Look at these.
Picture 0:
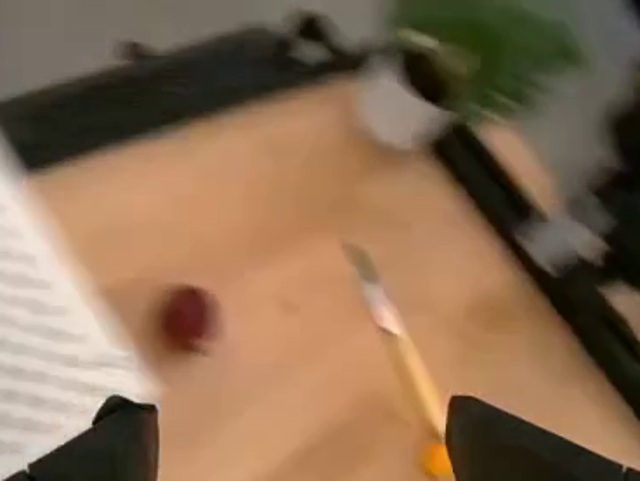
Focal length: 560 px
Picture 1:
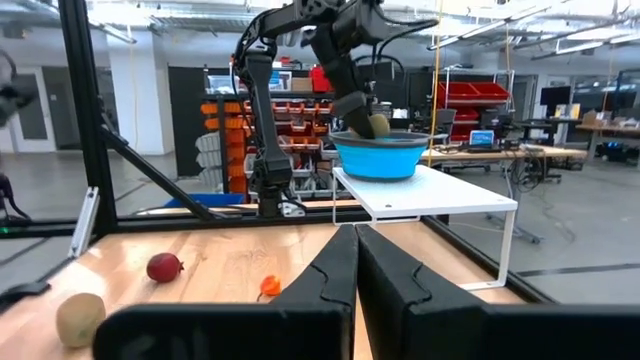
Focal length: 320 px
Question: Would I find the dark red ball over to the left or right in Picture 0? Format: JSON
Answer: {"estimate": "left"}

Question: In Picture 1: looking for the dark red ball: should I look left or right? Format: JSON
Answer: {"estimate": "left"}

